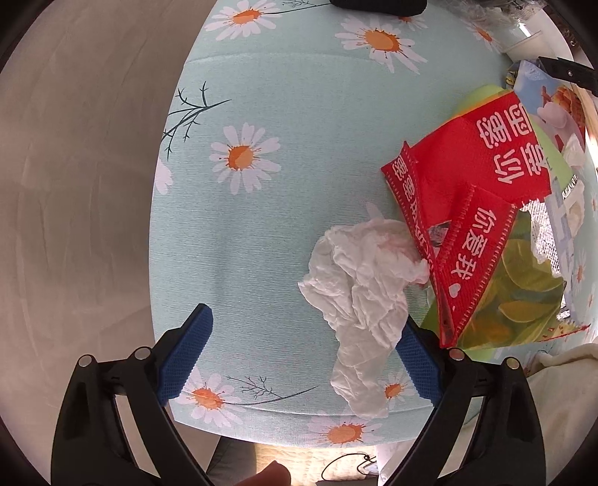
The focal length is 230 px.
Q1. Depth of the crumpled white tissue at <359, 292> from the viewer, in millimetres?
A1. 100

Q2. How much is the distance from the crumpled white tissue at <359, 292> to the daisy tablecloth at <284, 123>, in millimetres?
A2. 96

Q3. What's the camera depth reading for the daisy tablecloth at <284, 123>, in millimetres?
A3. 116

Q4. What's the depth to pixel <481, 281>, in millimetres?
A4. 60

Q5. Which of pixel <195, 396> and pixel <455, 101> is at the greater distance from the camera?
A5. pixel <195, 396>

